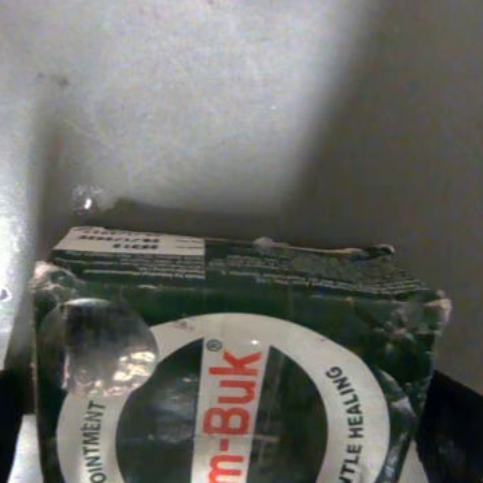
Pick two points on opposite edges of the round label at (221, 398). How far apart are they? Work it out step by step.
True size ≈ 5.0 cm
Endpoints: (67, 398), (384, 398)
Apparent size = 384 − 67 = 317 px
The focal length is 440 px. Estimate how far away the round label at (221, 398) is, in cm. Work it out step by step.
Depth = focal length × true size ÷ apparent size = 440 × 5.0 ÷ 317 = 6.9 cm
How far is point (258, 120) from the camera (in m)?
0.078
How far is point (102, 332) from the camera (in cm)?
6.5
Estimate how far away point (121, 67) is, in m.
0.075
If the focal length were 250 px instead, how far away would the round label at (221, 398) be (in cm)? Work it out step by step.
Depth = focal length × true size ÷ apparent size = 250 × 5.0 ÷ 317 = 3.9 cm
